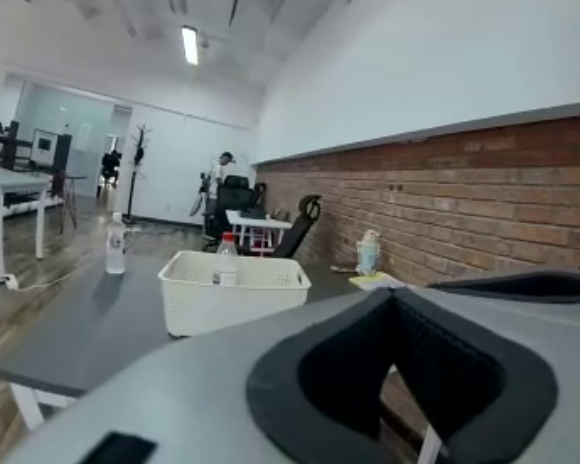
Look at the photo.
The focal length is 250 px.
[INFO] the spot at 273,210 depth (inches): 138.2
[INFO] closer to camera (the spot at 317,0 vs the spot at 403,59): spot at 403,59
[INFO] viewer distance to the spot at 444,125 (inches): 28.1
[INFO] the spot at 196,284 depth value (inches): 24.6
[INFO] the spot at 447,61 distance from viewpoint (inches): 26.4
